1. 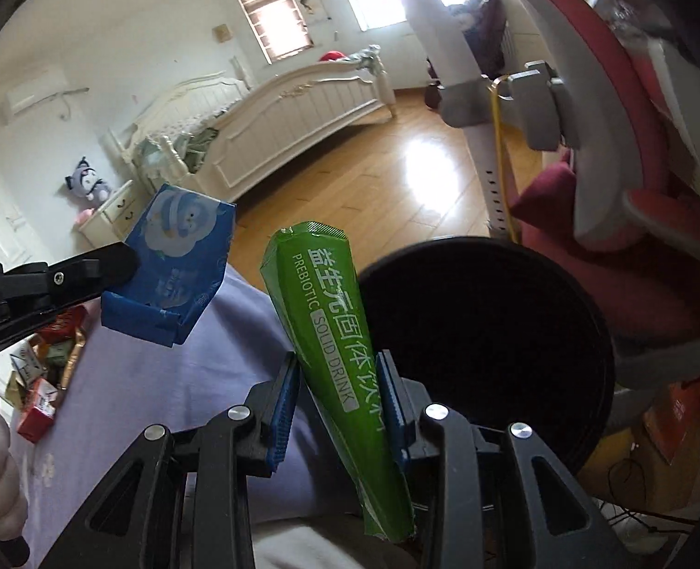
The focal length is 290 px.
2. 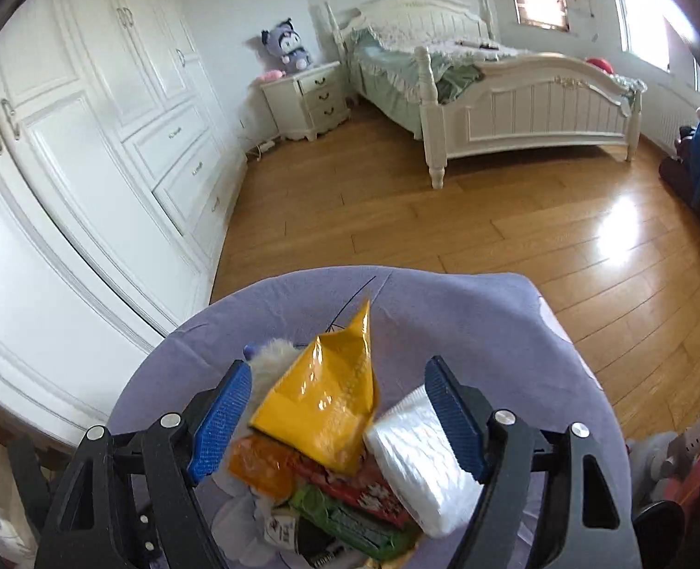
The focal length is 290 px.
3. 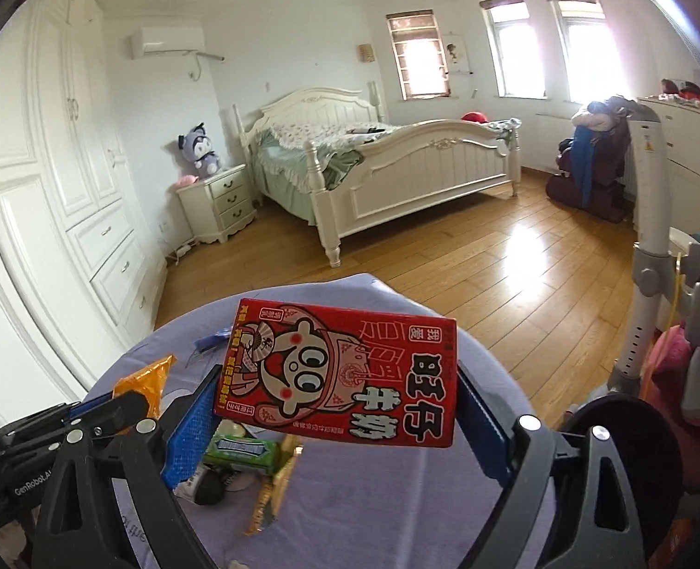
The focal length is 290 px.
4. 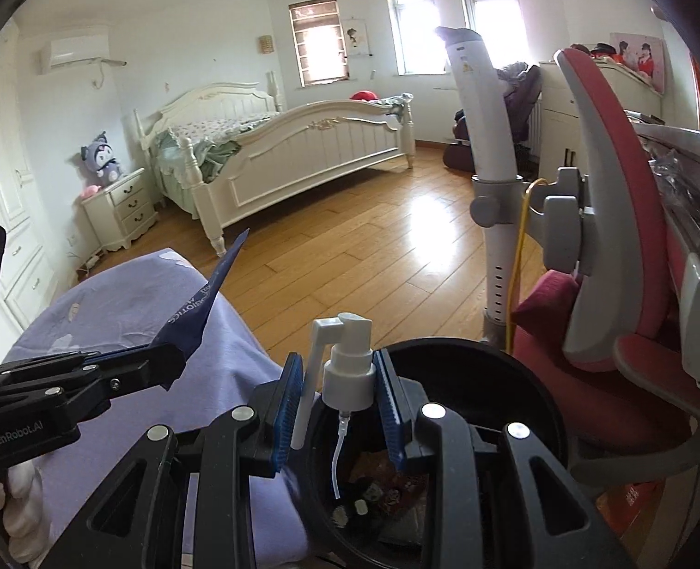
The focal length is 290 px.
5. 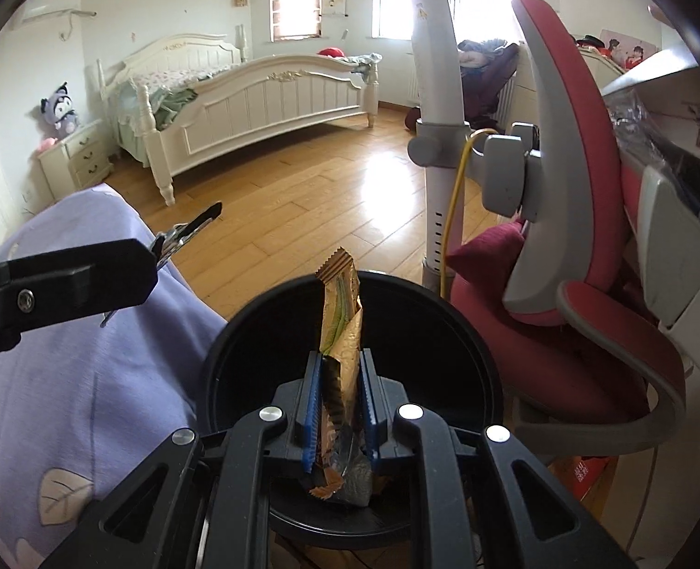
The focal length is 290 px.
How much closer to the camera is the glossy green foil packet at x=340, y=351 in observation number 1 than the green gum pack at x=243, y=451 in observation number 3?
0.09 m

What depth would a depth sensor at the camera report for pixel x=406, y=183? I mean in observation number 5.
1.44 m

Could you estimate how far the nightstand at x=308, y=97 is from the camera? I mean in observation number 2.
1.91 m

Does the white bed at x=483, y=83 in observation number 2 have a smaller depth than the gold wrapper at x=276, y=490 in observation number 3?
No

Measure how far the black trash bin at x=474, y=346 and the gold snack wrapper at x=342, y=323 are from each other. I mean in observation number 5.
0.20 m

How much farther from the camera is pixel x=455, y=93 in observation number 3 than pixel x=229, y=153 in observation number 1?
1.60 m

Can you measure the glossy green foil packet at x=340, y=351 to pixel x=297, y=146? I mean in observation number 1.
1.81 m

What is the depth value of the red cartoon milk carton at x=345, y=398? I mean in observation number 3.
0.09 m

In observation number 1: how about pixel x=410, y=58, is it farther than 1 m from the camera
Yes

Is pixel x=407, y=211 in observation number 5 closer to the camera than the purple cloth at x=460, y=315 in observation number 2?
No

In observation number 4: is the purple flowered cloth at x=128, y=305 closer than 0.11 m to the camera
No

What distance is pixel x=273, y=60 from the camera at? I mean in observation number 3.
2.46 m

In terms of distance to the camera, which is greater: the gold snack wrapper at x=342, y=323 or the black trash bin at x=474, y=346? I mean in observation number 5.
The black trash bin

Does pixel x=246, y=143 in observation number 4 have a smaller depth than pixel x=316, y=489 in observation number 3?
No

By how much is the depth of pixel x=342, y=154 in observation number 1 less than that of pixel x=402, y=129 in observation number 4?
0.37 m

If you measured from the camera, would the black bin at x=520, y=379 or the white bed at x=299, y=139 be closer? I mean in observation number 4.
The black bin

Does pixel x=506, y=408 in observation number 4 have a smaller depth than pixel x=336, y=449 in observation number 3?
No

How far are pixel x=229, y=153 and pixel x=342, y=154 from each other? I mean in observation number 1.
0.77 m

